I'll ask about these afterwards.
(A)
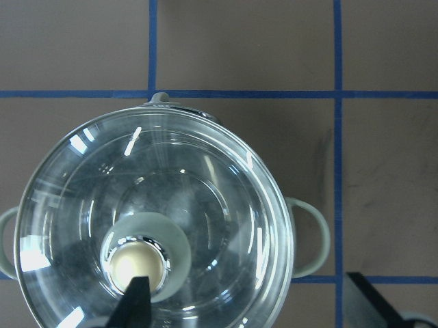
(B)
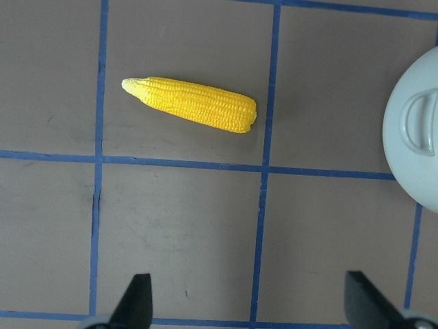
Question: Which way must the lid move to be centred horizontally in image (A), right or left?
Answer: right

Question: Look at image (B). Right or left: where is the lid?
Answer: right

